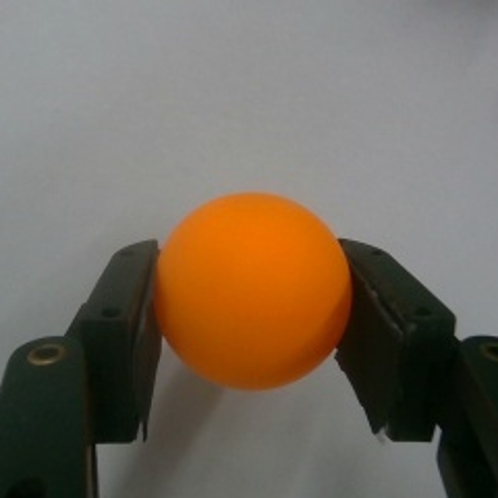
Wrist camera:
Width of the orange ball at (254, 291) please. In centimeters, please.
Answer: 3cm
